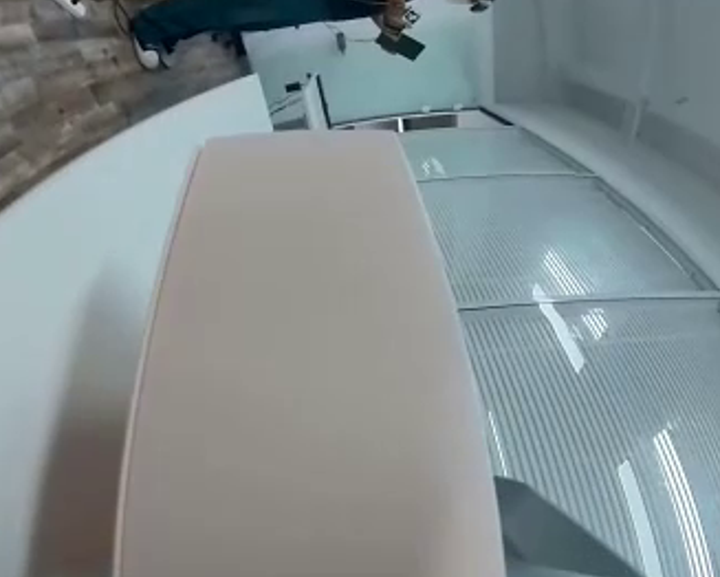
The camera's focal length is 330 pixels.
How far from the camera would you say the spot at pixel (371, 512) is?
approx. 2.3 inches
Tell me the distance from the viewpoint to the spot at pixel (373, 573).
approx. 2.0 inches
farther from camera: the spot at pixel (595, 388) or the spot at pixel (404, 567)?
the spot at pixel (595, 388)
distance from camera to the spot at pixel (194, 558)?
approx. 1.8 inches
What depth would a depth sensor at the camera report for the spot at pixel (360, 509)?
approx. 2.3 inches
